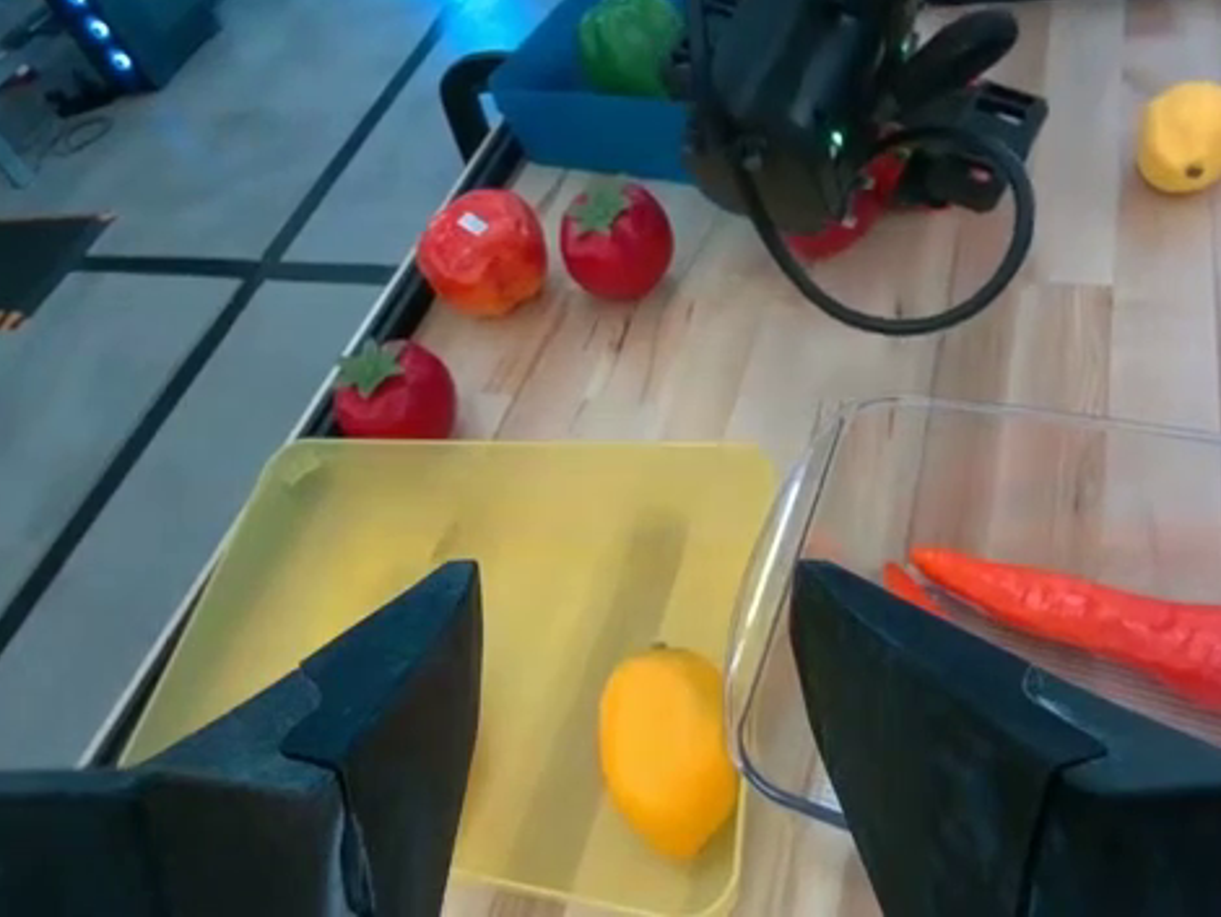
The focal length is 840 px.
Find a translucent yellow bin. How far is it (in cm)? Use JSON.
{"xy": [326, 575], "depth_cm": 45.7}
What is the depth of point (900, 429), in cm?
41.9
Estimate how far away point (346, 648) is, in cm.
7.9
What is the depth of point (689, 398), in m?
0.467
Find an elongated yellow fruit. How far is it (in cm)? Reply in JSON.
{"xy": [663, 746], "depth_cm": 30.7}
